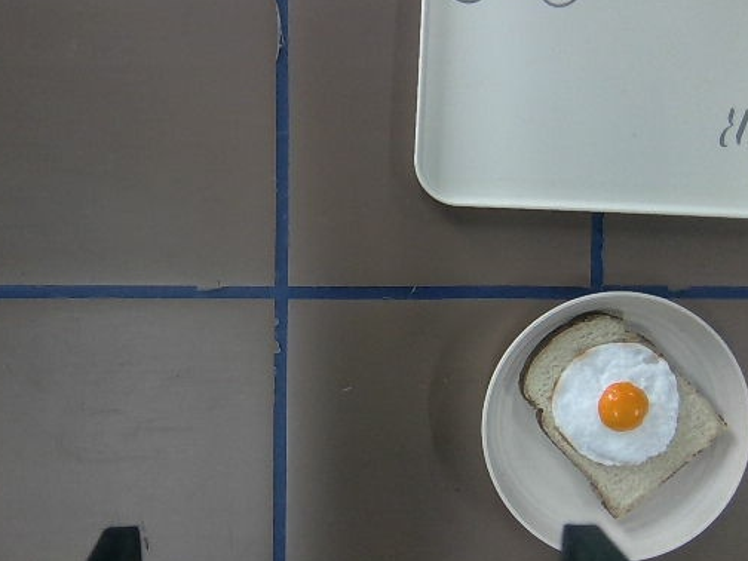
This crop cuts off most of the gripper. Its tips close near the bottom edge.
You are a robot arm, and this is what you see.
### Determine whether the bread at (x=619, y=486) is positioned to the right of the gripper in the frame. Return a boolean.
True

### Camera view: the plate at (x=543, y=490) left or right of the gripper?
Compared with the jaws, the plate at (x=543, y=490) is off to the right.

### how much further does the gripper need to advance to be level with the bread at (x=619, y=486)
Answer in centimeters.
The along-axis distance from the fingertips to the bread at (x=619, y=486) works out to 34 cm.

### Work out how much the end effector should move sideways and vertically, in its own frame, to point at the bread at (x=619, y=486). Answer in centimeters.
In the gripper's frame, pointing the fingers straight at the bread at (x=619, y=486) calls for a shift of 23 cm right and 12 cm down.

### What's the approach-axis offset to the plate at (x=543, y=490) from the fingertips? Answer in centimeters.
The gripper's remaining advance to be level with the plate at (x=543, y=490) is 35 cm.

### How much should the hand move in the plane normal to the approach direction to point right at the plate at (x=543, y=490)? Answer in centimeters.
The sideways and vertical offset from the gripper's axis to the plate at (x=543, y=490) is 18 cm right and 13 cm down.

